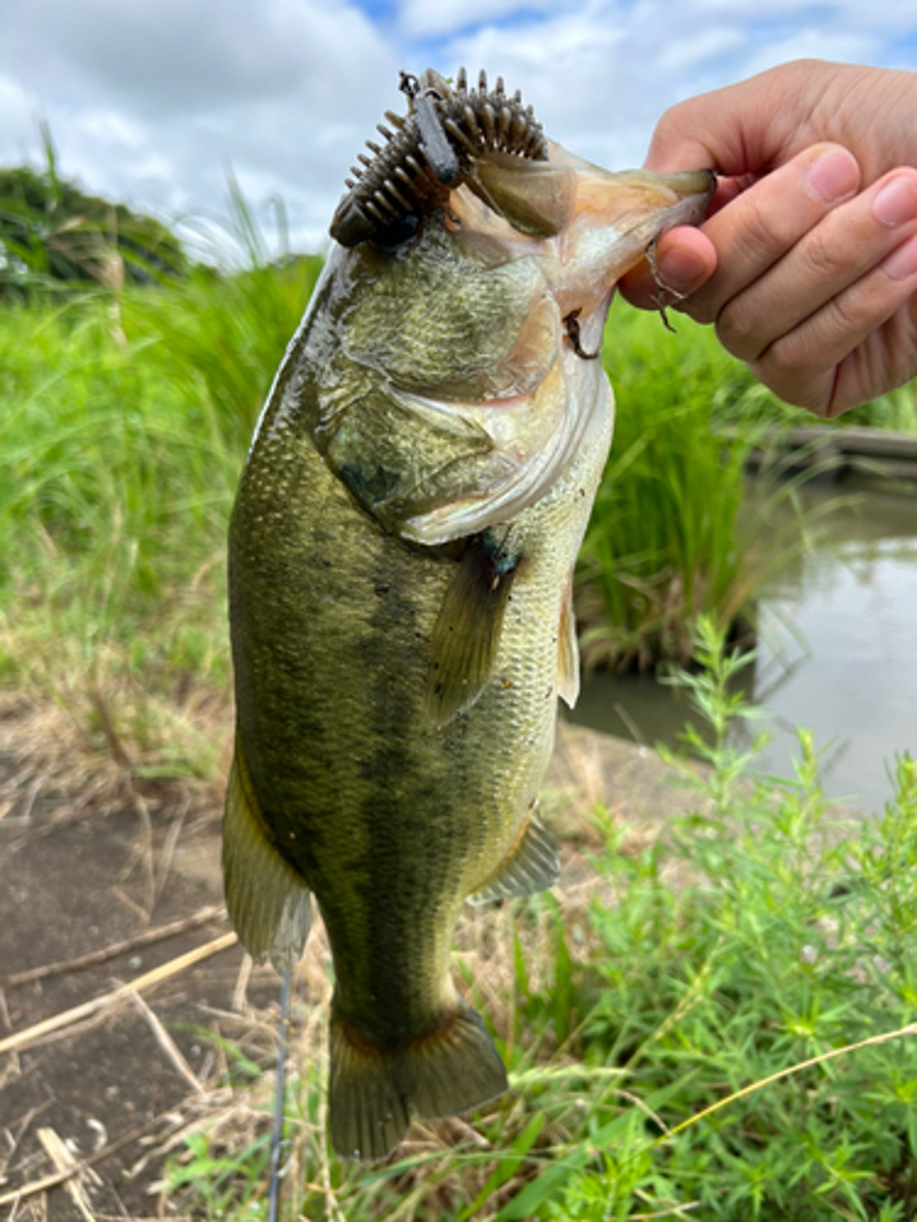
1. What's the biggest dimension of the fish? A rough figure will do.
0.30 metres end to end.
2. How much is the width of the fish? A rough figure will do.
0.10 metres, roughly.
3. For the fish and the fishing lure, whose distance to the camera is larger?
Looks like the fish.
